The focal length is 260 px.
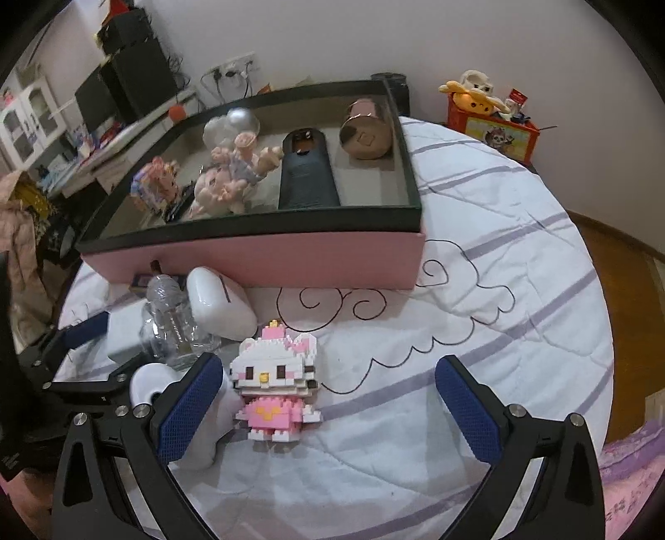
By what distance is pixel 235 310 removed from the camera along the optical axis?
13.4 cm

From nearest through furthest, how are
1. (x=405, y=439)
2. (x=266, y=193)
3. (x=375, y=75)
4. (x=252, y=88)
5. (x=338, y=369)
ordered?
(x=405, y=439) < (x=338, y=369) < (x=266, y=193) < (x=375, y=75) < (x=252, y=88)

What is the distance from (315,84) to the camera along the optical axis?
22.7cm

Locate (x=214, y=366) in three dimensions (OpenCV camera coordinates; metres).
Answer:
(-0.050, 0.036, 0.102)

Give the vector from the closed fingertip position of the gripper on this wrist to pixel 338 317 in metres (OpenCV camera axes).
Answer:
(0.005, -0.018, 0.011)

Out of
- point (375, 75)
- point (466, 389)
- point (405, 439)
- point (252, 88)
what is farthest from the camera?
point (252, 88)

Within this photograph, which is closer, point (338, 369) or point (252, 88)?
point (338, 369)

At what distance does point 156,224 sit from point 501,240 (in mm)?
309

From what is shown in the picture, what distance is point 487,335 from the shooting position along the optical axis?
119 mm

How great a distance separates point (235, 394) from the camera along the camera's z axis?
111mm

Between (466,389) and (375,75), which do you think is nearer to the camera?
(466,389)

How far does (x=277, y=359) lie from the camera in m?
0.11

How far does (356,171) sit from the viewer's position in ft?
0.67

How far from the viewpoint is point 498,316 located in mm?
123

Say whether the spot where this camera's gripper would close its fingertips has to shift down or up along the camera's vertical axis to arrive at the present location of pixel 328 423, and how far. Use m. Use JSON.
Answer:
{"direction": "down", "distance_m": 0.030}

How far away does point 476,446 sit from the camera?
0.07 meters

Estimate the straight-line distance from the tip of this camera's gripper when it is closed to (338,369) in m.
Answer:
0.009

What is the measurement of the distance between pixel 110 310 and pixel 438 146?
356 millimetres

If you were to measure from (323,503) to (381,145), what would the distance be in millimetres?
253

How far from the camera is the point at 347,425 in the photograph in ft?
0.36

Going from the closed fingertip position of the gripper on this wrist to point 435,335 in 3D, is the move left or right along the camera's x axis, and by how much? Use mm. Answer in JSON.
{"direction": "right", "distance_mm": 56}

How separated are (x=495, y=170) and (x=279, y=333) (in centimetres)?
23.1

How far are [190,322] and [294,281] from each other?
2.54 inches

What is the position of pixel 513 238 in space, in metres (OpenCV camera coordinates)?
(0.133, -0.033, 0.147)

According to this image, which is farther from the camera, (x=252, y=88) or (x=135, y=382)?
(x=252, y=88)

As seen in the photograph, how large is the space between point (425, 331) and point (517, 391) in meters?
0.06

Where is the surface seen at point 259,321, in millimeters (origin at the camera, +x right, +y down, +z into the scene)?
(-40, 22, 148)
